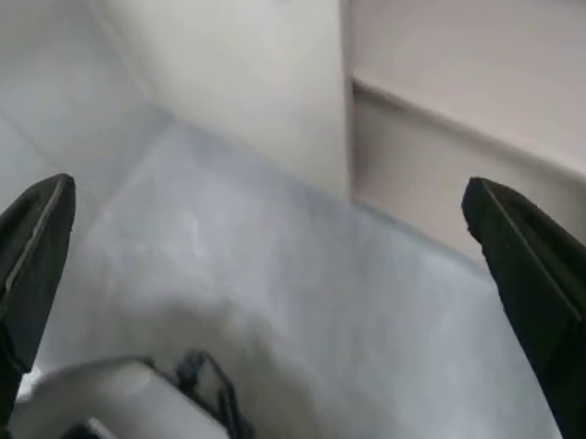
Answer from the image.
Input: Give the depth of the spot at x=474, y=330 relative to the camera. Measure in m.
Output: 0.781m
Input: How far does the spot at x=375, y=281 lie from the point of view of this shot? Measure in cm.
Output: 82.8cm
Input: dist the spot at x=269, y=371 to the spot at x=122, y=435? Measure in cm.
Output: 26.3cm
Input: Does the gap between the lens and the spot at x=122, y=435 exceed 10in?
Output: Yes
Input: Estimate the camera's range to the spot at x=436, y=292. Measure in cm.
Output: 80.8cm
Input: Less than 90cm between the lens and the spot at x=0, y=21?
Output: Yes
